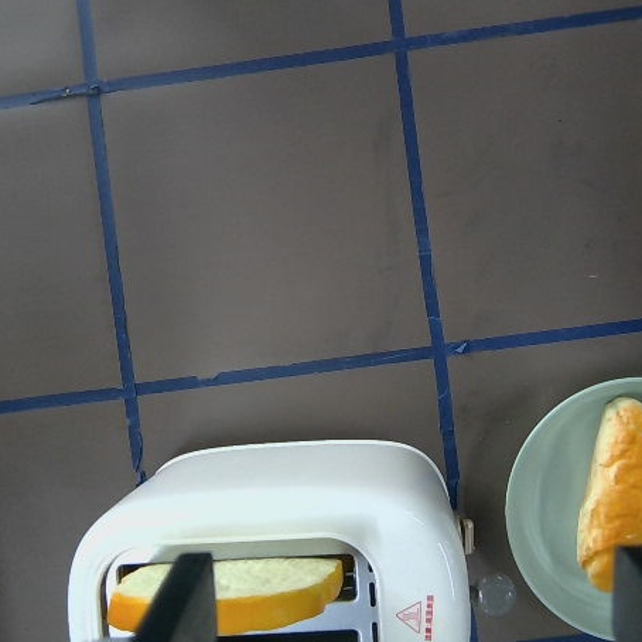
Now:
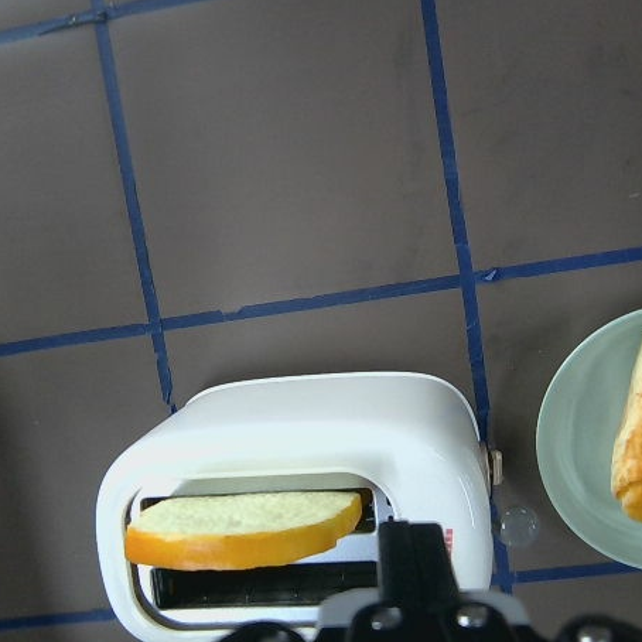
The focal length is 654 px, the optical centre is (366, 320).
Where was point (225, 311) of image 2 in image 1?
[201, 377]
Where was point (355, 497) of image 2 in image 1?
[338, 563]
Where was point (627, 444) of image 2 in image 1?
[591, 513]
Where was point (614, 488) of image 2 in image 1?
[580, 557]
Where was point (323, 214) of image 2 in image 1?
[302, 285]
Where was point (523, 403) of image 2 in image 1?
[492, 472]
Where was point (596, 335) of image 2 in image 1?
[561, 407]
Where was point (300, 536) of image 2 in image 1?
[290, 601]
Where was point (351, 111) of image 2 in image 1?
[332, 189]
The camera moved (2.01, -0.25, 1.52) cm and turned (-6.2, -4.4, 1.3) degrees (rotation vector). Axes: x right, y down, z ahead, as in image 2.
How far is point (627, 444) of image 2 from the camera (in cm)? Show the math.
Same point in image 1: (591, 513)
Lens distortion: small
With the camera's turn undone = (591, 513) rotated by (6.2, 4.4, -1.3) degrees = (646, 437)
Parallax in x = 646 − 627 = 19 px
Pixels from centre = 646 − 366 = 280 px
Depth = (focal length × move right − pixels from centre × move ahead) ÷ parallax = (654 × 2.01 − 280 × 1.52) ÷ 19 = (1314.54 − 425.6) ÷ 19 = 888.94 ÷ 19 = 46.8 cm
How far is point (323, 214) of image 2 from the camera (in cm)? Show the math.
Same point in image 1: (302, 285)
Lens distortion: small
With the camera's turn undone = (302, 285) rotated by (6.2, 4.4, -1.3) degrees = (350, 215)
Parallax in x = 350 − 323 = 27 px
Pixels from centre = 350 − 366 = -16 px
Depth = (focal length × move right − pixels from centre × move ahead) ÷ parallax = (654 × 2.01 − (-16) × 1.52) ÷ 27 = (1314.54 − (-24.32)) ÷ 27 = 1338.86 ÷ 27 = 49.6 cm
